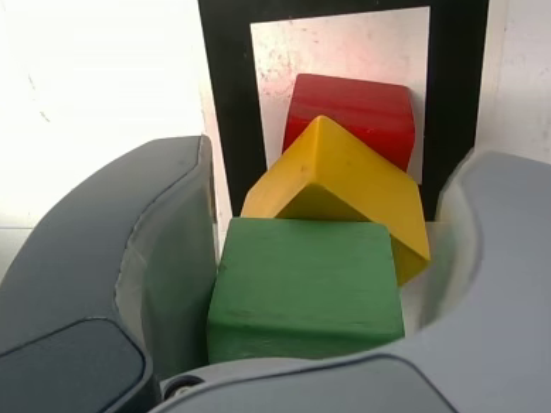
Depth reading at the lowest cube at (354, 116)? Round it.
Answer:
About 7 inches
Depth reading at the point at (269, 106)? Round it.
Answer:
About 9 inches
Depth reading at the point at (245, 38)? Round it.
Answer:
About 8 inches
Depth reading at the point at (446, 173)? Round it.
Answer:
About 9 inches
Depth reading at the point at (87, 12)? Round it.
Answer:
About 8 inches
Depth reading at the point at (165, 106)? Round it.
Answer:
About 9 inches
Camera distance of the point at (221, 147)? Round it.
Answer:
About 9 inches
What's the camera depth reading for the point at (74, 82)? Round it.
Answer:
About 9 inches
